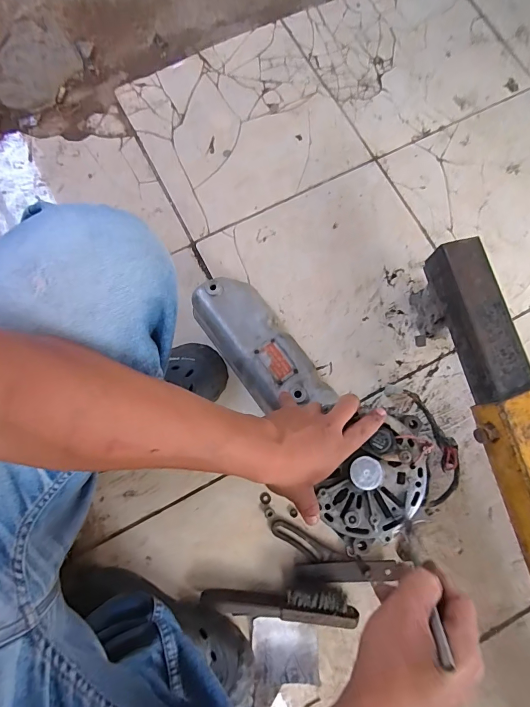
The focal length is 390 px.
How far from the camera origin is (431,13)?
0.82 meters

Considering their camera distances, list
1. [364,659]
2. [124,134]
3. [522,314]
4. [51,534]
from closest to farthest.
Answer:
1. [364,659]
2. [51,534]
3. [522,314]
4. [124,134]

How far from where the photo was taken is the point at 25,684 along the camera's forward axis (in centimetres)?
28.7

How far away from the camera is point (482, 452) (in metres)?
0.67

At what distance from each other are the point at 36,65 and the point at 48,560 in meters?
0.93

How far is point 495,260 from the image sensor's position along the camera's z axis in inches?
28.48

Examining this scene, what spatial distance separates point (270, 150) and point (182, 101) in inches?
8.71

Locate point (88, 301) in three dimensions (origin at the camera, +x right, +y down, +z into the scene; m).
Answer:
(-0.114, -0.033, 0.248)

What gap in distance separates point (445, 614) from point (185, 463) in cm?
22.4

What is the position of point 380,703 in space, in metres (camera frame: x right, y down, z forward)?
(0.074, 0.224, 0.246)

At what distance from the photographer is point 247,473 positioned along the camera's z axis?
1.029 ft

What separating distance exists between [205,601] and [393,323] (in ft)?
1.82

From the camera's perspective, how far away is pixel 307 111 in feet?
2.63

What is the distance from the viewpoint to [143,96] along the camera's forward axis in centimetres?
81.9

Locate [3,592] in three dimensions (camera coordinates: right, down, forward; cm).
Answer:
(-20.9, 19.1, 30.9)

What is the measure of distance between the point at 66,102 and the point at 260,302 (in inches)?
24.32

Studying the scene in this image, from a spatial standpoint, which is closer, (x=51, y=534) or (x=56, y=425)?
(x=56, y=425)

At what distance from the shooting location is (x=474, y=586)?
2.016 feet

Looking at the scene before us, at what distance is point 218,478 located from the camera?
0.65 meters

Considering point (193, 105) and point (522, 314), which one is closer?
point (522, 314)

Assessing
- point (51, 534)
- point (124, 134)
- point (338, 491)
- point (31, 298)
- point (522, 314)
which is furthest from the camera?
point (124, 134)

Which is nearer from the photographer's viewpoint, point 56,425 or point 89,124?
point 56,425

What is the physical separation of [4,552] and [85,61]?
925 mm
